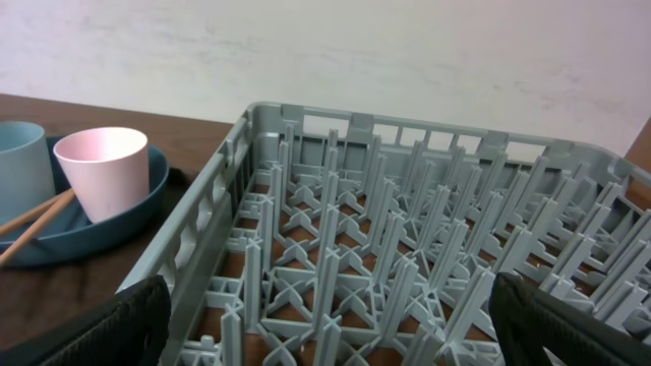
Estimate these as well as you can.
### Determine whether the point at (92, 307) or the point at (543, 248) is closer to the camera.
Between the point at (92, 307) and the point at (543, 248), the one closer to the camera is the point at (92, 307).

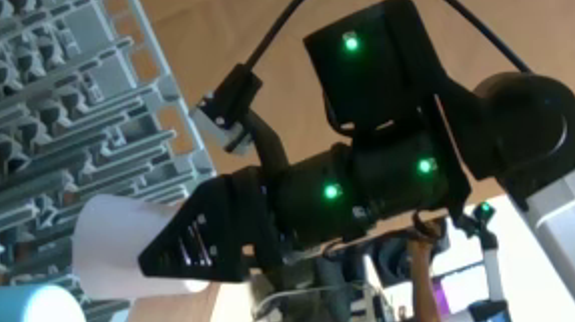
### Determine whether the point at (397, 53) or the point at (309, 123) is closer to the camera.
Between the point at (397, 53) and the point at (309, 123), the one closer to the camera is the point at (397, 53).

